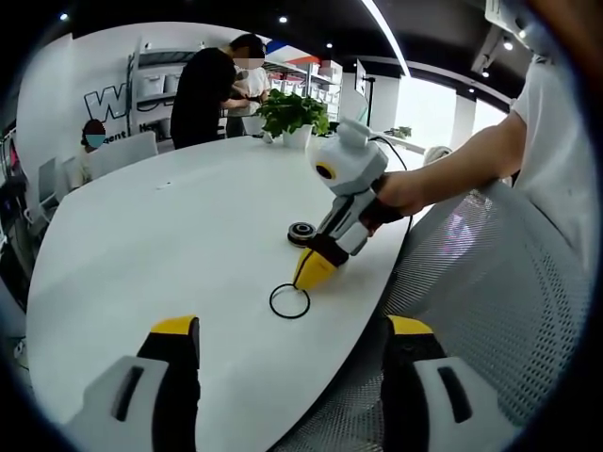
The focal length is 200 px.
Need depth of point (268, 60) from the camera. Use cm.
220.1cm or so.

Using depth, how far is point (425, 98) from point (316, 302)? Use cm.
Somewhere around 605.6cm.

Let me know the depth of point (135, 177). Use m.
Estimated at 0.554m.

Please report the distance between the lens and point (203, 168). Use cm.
It's about 60.9cm away.

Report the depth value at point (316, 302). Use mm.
The camera is 212mm from point (316, 302).

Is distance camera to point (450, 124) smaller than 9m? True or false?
true

